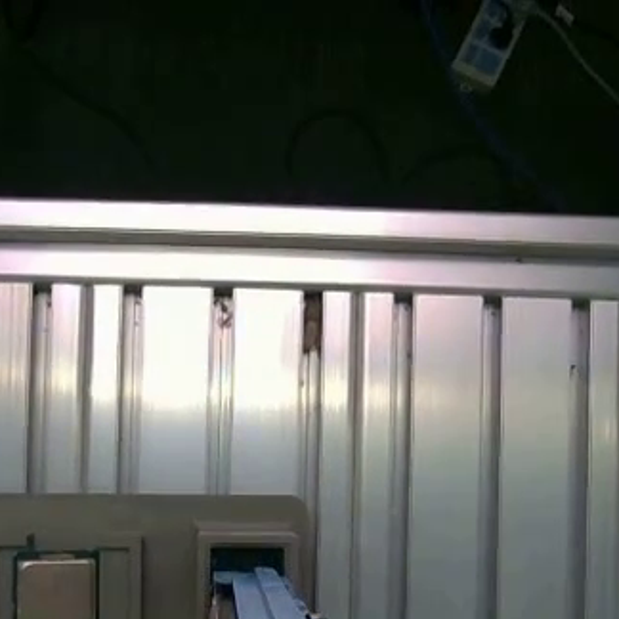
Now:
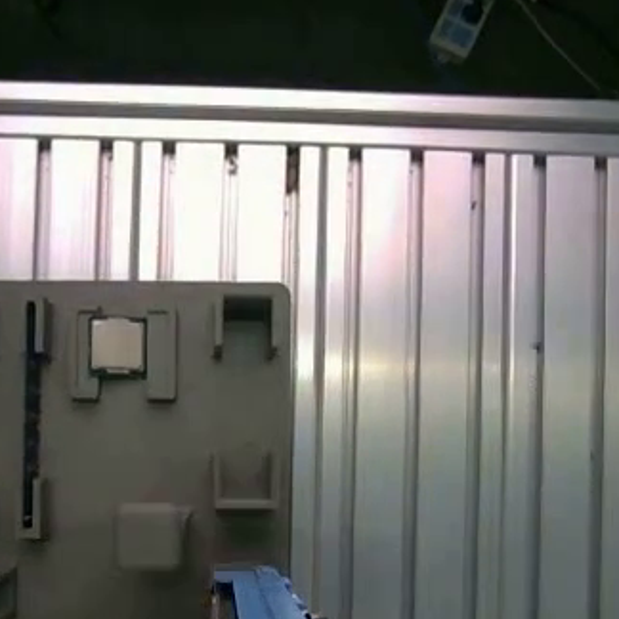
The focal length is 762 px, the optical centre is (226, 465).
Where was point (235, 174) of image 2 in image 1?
[229, 326]
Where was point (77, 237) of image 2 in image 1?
out of view
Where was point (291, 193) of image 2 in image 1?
[310, 355]
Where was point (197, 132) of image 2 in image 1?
[169, 270]
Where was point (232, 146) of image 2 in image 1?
[223, 288]
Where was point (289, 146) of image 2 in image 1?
[304, 289]
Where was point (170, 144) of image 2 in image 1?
[134, 285]
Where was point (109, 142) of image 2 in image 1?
[46, 284]
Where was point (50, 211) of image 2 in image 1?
out of view
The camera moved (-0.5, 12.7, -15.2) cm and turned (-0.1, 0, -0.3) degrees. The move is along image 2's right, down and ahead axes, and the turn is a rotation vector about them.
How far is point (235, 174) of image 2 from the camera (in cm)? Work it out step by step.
Same point in image 1: (229, 326)
Lens distortion: small
Without the rotation = (229, 326) rotated by (0.1, 0, 0.3) degrees = (230, 325)
Shift in y = 325 - 174 = 151 px
Pixels from centre = 325 - 465 = -140 px
Depth = (focal length · move down - pixels from centre · move ahead) / shift = (762 · 12.7 - (-140) · (-15.2)) / 151 = (9677.4 - 2128) / 151 = 7549.4 / 151 = 50.0 cm
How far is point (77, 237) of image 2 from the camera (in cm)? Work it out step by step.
Same point in image 1: out of view, so can't triangulate
Estimated depth ≈ 48.5 cm
